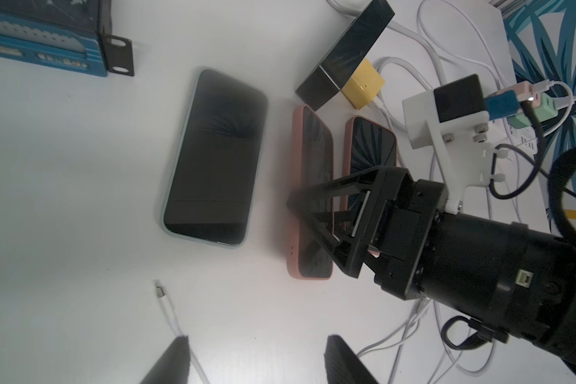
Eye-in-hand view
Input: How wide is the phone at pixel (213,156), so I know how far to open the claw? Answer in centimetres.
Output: 7.2 cm
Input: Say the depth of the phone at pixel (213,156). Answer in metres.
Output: 0.218 m
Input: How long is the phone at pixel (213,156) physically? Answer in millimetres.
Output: 145 mm
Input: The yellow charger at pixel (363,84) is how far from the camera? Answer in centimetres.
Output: 28.5 cm
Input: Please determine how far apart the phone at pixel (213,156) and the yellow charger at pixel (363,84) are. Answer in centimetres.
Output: 19.5 cm
